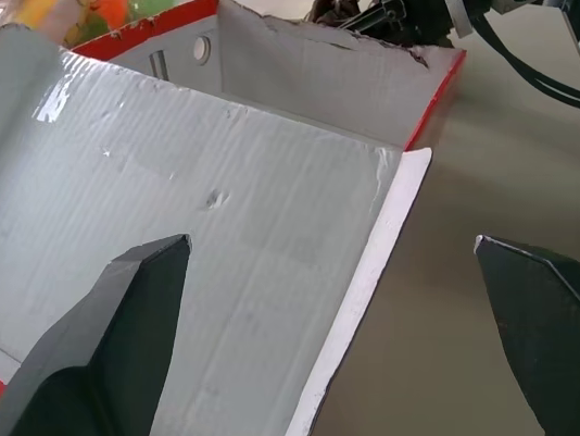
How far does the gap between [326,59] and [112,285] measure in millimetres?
276

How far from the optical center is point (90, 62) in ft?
0.674

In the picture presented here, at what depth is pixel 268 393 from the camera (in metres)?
0.144

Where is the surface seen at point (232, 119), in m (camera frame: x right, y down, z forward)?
(-0.024, -0.042, 0.184)

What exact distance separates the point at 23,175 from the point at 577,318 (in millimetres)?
212

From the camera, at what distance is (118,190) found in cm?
18.1

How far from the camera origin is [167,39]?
0.986 feet

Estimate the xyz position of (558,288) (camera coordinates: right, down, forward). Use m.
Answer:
(0.046, 0.012, 0.071)

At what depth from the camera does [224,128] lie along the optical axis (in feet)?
0.597

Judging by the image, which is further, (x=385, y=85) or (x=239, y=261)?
(x=385, y=85)

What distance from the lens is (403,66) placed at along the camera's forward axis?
286mm

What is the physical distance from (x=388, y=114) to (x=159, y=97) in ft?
0.573

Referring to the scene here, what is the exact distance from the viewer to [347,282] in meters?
0.155

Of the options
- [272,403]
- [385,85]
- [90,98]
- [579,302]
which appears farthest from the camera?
[385,85]

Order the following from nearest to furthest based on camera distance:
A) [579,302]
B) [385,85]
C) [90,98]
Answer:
[579,302]
[90,98]
[385,85]

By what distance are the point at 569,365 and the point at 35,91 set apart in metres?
0.233

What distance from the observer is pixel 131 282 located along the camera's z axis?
2.81 inches

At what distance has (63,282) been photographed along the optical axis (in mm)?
172

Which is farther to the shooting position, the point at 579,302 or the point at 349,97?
the point at 349,97

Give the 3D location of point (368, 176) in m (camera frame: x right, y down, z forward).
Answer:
(0.031, -0.016, 0.168)

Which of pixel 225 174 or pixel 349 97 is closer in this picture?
pixel 225 174

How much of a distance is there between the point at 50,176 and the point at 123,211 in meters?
0.042

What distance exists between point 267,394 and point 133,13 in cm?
40.6
